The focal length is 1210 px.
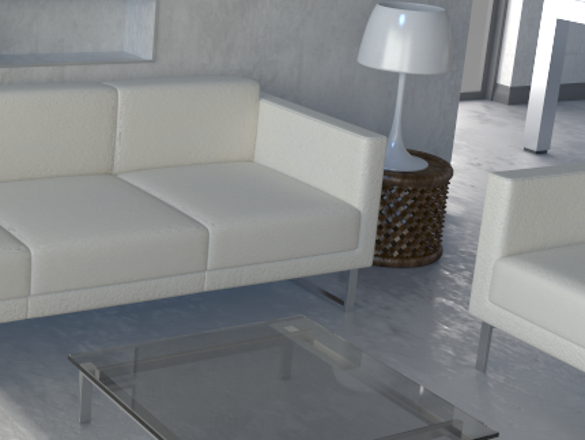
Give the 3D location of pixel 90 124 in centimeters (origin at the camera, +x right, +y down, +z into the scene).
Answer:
(-66, -31, 388)

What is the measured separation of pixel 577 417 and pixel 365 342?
27.0 inches

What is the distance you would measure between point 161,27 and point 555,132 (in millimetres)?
3440

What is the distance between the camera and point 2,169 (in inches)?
147

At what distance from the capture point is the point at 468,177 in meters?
5.85

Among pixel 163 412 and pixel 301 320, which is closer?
pixel 163 412

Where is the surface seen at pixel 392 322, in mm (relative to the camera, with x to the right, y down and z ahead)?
(322, 330, 3950)

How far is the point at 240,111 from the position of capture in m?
4.21

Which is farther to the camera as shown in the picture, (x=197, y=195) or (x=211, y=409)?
(x=197, y=195)

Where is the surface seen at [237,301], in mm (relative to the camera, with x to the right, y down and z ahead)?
(-183, 269, 3987)

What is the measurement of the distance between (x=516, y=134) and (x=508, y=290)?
3550mm

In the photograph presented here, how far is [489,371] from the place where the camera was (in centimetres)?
365

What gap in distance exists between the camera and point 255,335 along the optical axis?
3.23 meters

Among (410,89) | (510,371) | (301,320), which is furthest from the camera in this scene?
(410,89)

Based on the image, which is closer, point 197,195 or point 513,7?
point 197,195

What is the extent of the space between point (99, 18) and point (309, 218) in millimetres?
1169

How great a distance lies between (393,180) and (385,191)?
0.18 feet

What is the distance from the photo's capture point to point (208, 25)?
4.32 m

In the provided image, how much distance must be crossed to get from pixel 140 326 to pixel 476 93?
14.9ft

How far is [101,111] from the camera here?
3.89 meters

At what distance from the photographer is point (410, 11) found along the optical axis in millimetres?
4285

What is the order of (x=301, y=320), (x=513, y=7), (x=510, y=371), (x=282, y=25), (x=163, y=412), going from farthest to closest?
(x=513, y=7), (x=282, y=25), (x=510, y=371), (x=301, y=320), (x=163, y=412)

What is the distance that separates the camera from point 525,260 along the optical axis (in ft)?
11.4
